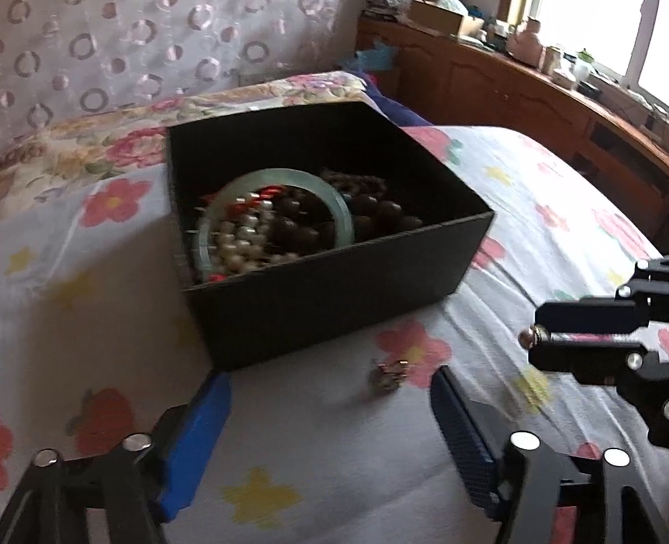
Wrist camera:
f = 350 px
[request] Find the depth of the black box seen at (x=332, y=295). Use a full sentence.
[reply] Relative to the camera, the black box seen at (x=332, y=295) sits at a depth of 12.3 centimeters.
[request] Of the wooden cabinet seen at (x=528, y=87) and pixel (x=209, y=212), which lies nearer to the camera? Use a full sentence.
[reply] Of the wooden cabinet seen at (x=528, y=87) and pixel (x=209, y=212), the lower depth value goes to pixel (x=209, y=212).
[request] how far past pixel (x=359, y=253) is pixel (x=525, y=26), depth-wise
Use a full sentence.
[reply] Relative to the camera, pixel (x=525, y=26) is deeper than pixel (x=359, y=253) by 96.4 centimeters.
[request] Pixel (x=232, y=490) or the small earring seen at (x=391, y=374), which one's closer? Use a full sentence.
[reply] Between the small earring seen at (x=391, y=374) and pixel (x=232, y=490), the lens is nearest to pixel (x=232, y=490).
[request] is pixel (x=549, y=41) nearer to camera compared to pixel (x=392, y=451)
[reply] no
